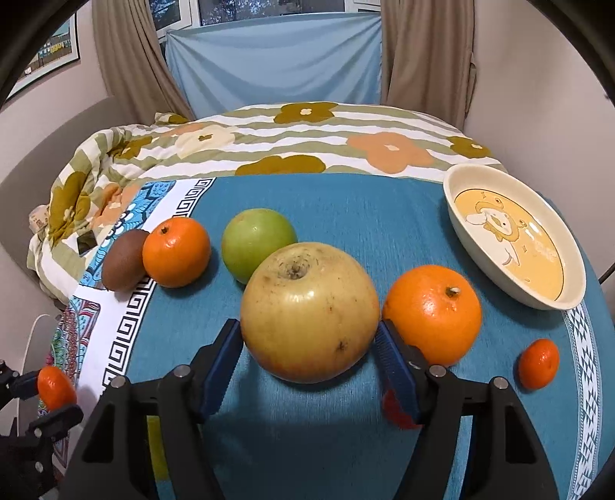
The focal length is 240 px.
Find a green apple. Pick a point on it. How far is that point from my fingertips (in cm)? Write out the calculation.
Where the fingertips would meet: at (311, 327), depth ≈ 12.9 cm
Green apple: at (255, 233), depth ≈ 14.0 cm
Ahead = object depth − fingertip depth = 14.0 − 12.9 = 1.1 cm
Right of the fingertips ≈ -3.4 cm
Down from the fingertips ≈ -5.4 cm
Straight-line distance = √(ahead² + right² + down²) = √(1.1² + (-3.4)² + (-5.4)²) = 6.5 cm
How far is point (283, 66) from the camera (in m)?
1.017
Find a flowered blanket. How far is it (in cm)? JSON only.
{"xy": [300, 137], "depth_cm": 72.8}
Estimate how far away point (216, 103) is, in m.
1.174
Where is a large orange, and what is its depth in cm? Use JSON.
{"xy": [432, 304], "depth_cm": 10.0}
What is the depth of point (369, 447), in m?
0.097
